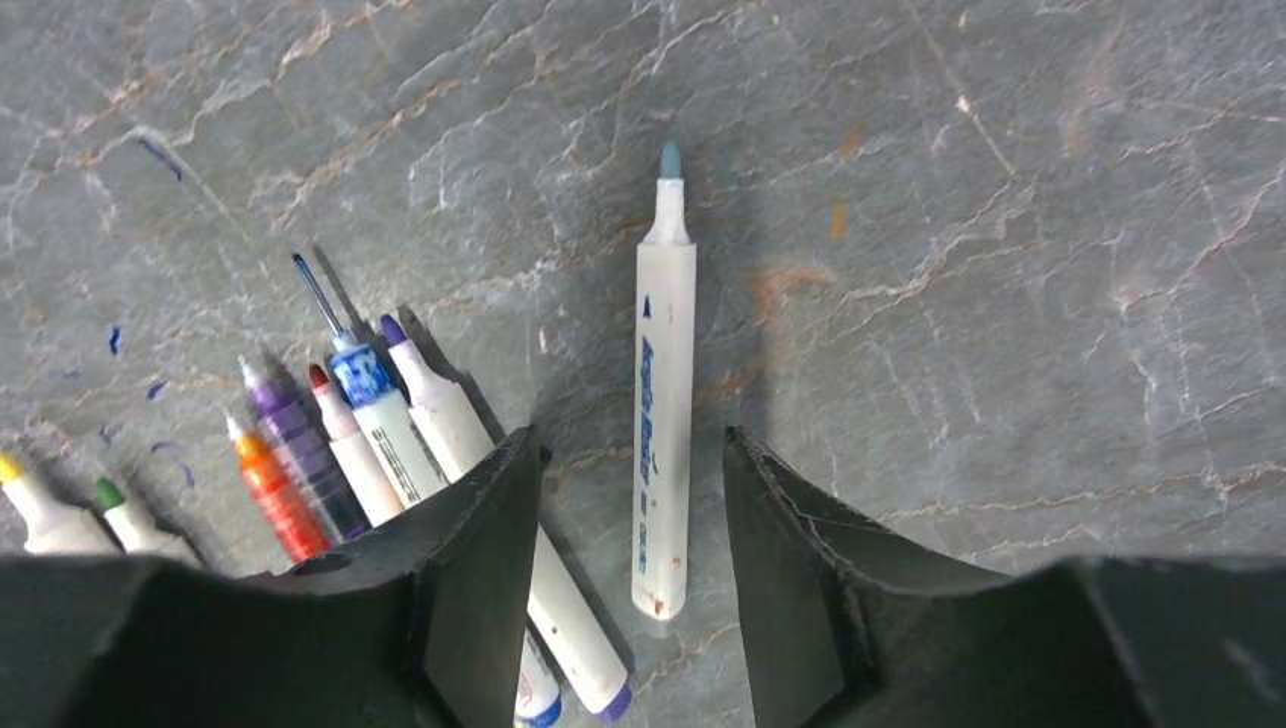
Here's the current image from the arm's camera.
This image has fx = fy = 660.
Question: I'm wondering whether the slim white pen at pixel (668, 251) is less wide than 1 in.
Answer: yes

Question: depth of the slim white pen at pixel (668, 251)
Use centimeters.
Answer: 13.5 cm

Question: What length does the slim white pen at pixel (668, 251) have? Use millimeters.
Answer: 108 mm

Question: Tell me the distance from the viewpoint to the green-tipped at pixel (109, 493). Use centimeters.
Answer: 15.0 cm

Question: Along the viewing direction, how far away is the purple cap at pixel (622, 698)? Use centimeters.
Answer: 16.8 cm

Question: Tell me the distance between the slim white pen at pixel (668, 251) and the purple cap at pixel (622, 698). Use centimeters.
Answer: 11.5 cm

